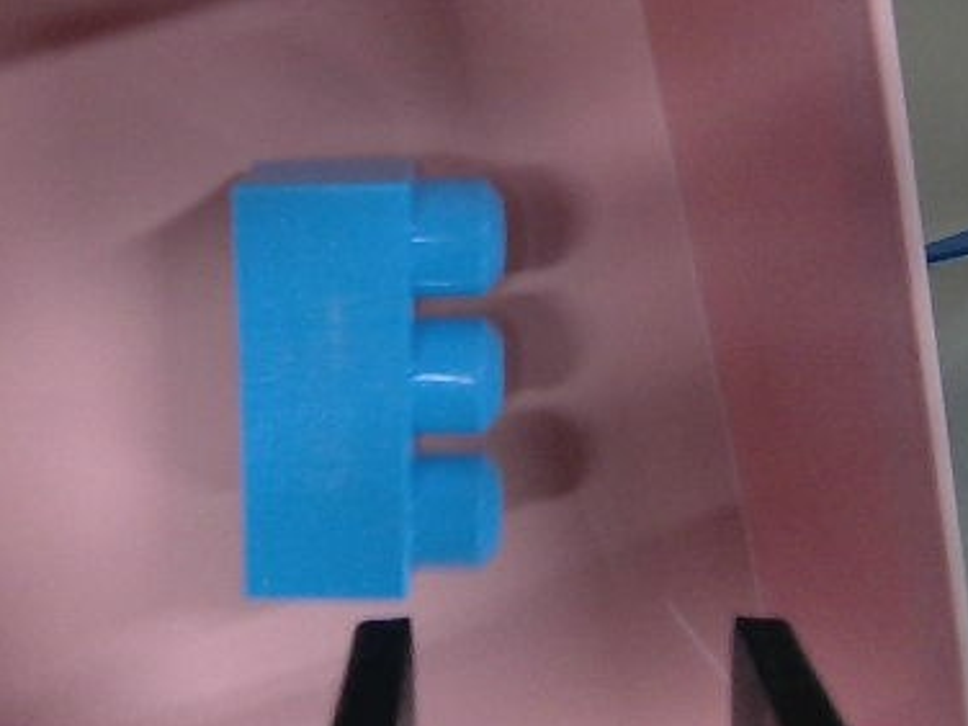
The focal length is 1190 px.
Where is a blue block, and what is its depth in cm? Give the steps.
Location: (351, 377)
Opposite edges: (243, 379), (503, 379)
Size in pixels = 503 - 243 = 260 px
True size ≈ 5.9 cm
Distance = focal length × true size / size in pixels = 1190 × 5.9 / 260 = 27.0 cm
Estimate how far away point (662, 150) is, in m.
0.310
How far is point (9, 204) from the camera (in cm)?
27.8
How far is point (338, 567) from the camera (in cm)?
27.5
